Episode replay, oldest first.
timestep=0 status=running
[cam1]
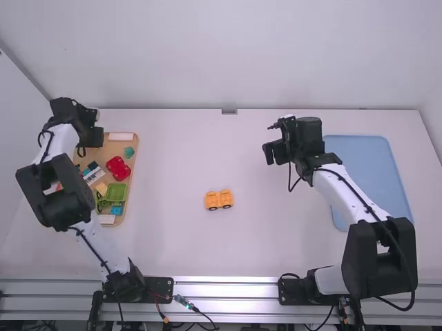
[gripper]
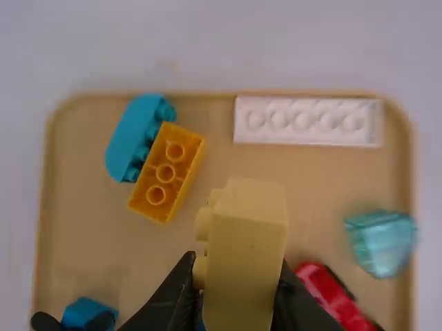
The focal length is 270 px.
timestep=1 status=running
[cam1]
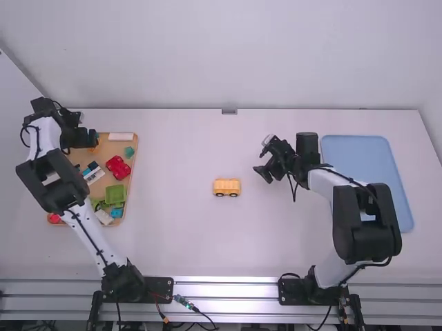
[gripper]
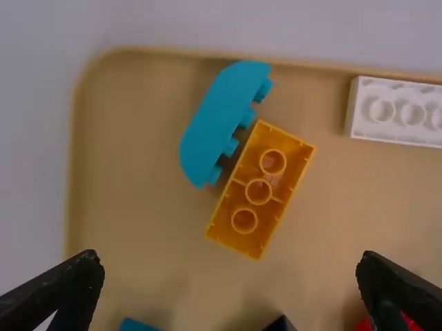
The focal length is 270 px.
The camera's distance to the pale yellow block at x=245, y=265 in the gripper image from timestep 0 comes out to 0.07 meters.
